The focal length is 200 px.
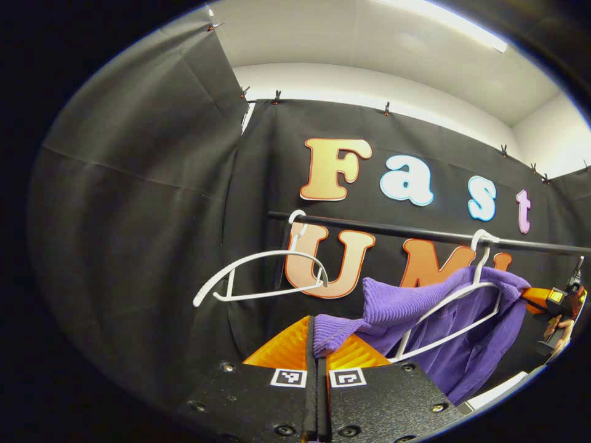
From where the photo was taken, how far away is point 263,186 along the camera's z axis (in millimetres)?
773

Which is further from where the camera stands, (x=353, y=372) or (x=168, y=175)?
(x=168, y=175)

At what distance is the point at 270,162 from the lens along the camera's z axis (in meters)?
0.79

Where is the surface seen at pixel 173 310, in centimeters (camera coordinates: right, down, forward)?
(-40.3, 31.5, 48.2)

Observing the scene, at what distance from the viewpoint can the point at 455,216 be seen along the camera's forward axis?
0.58 meters

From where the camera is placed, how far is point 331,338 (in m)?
0.09

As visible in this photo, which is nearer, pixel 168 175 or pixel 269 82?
pixel 168 175

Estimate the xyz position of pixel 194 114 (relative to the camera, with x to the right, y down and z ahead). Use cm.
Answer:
(-35.3, -40.3, 50.1)

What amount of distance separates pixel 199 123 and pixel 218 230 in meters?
0.47

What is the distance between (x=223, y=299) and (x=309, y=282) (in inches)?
17.58

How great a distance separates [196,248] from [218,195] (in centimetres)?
24.9

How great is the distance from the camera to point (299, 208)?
0.71m

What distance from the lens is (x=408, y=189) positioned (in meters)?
0.65

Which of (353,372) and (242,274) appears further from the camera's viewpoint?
(242,274)

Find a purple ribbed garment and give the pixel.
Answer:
(402, 307)

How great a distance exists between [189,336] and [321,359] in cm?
70.9

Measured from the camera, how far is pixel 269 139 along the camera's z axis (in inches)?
31.93

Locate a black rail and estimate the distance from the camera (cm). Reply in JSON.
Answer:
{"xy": [406, 232], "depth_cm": 25.7}

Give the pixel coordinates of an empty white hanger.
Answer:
[258, 277]

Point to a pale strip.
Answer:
(498, 387)

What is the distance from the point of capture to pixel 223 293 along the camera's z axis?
0.72 m
